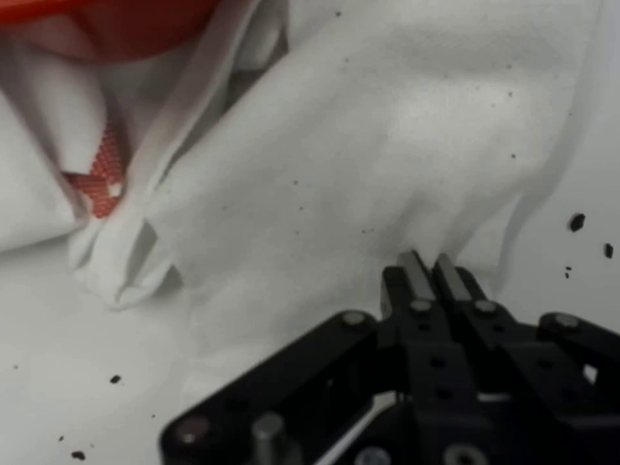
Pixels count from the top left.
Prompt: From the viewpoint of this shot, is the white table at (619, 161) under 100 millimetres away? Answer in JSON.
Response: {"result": false}

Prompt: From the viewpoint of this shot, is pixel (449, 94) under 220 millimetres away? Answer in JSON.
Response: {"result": true}

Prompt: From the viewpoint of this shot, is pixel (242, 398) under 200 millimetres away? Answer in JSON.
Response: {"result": true}

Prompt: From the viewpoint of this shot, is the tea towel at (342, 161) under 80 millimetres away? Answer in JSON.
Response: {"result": false}

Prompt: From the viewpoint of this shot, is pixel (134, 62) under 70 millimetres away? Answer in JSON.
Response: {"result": false}

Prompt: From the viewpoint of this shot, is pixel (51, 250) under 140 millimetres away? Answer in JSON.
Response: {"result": false}

